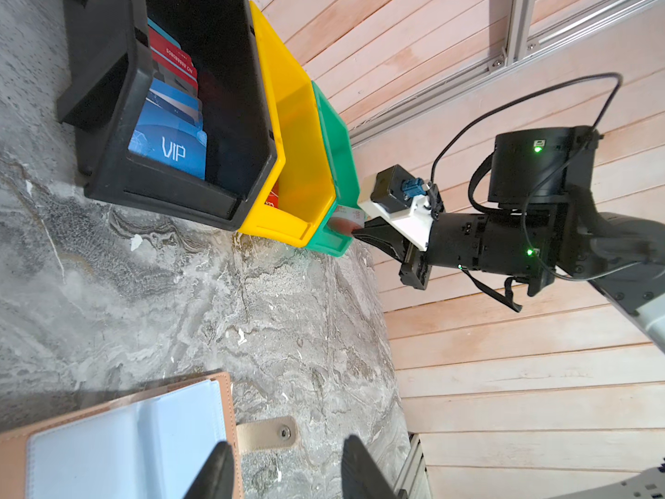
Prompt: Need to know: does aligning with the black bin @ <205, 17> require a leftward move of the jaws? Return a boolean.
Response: true

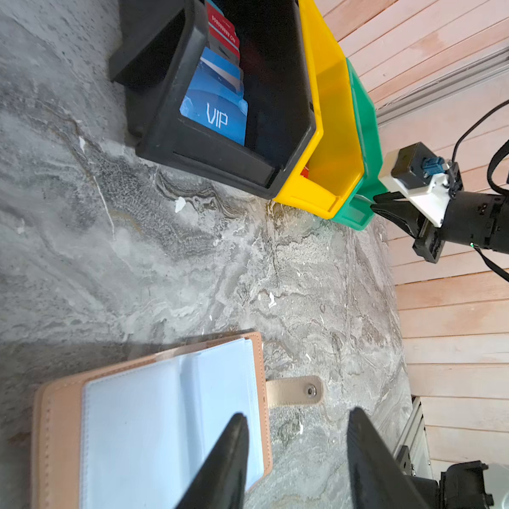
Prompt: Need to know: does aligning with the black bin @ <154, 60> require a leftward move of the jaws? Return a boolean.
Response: true

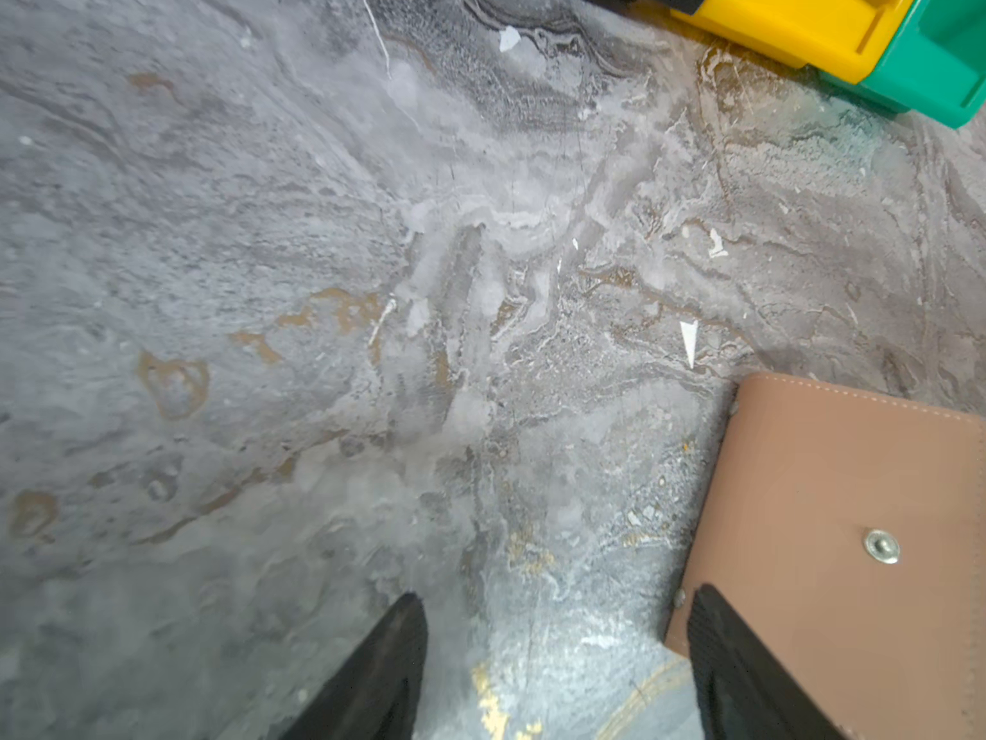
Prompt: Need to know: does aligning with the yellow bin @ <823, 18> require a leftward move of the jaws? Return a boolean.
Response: false

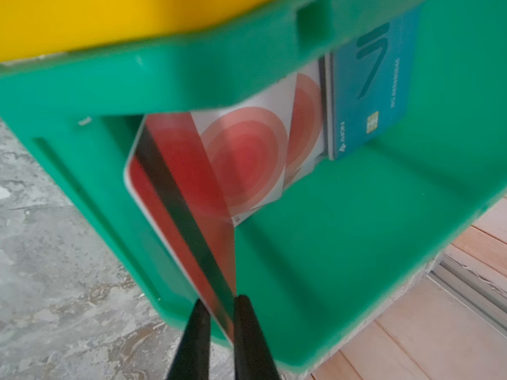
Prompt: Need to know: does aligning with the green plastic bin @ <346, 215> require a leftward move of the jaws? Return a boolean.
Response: false

